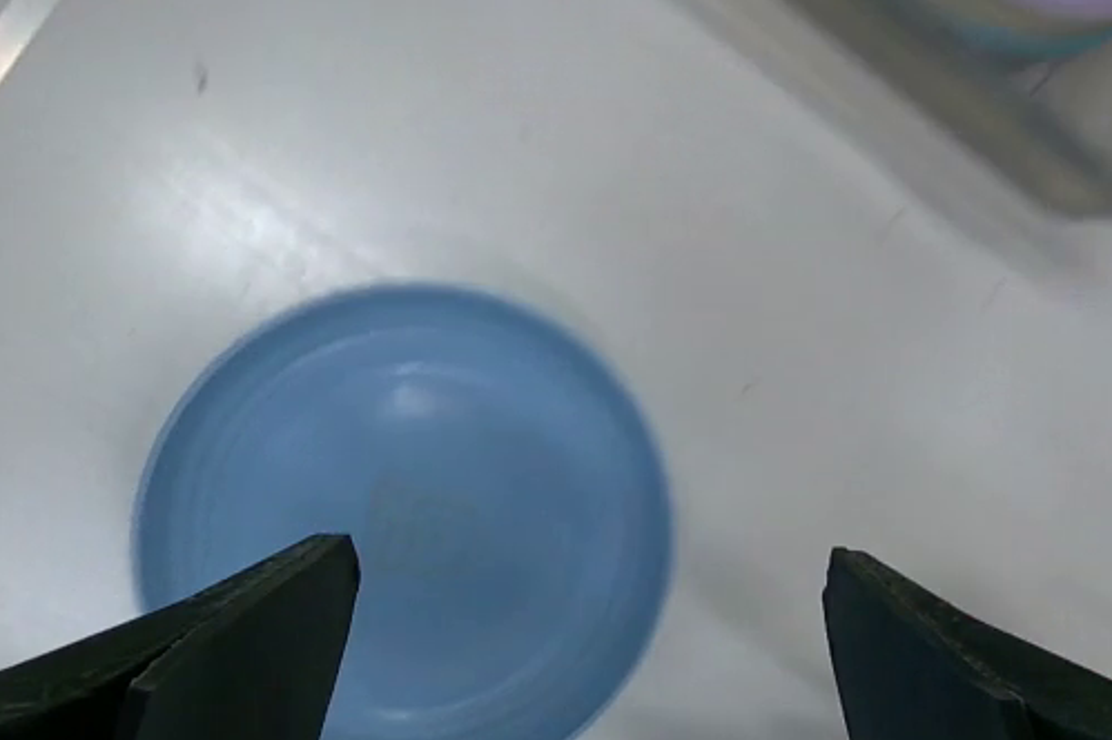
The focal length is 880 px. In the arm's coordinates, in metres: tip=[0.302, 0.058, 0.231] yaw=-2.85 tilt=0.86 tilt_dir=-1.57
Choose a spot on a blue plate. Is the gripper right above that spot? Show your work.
Blue plate: pixel (428, 422)
Where the gripper would land: (440, 469)
Error right in the image ≈ -0.004 m
Error up in the image ≈ 0.018 m
Image right, in the arm's axes = (cos(yaw), sin(yaw)) = (cos(-2.85), sin(-2.85)) = (-0.958, -0.287)
Image up, in the arm's axes = (-sin(yaw), cos(yaw)) = (0.287, -0.958)
Move = error right · image right + error up · image up = -0.004 · (-0.958, -0.287) + 0.018 · (0.287, -0.958) = (0.009, -0.016) m
Target = tip + move = (0.302, 0.058) + (0.009, -0.016) = (0.311, 0.042) m
Length of the move = √(0.009² + (-0.016)²) = 0.018 m
Lined up (within 0.02 m)? 0.018 < 0.02, so yes
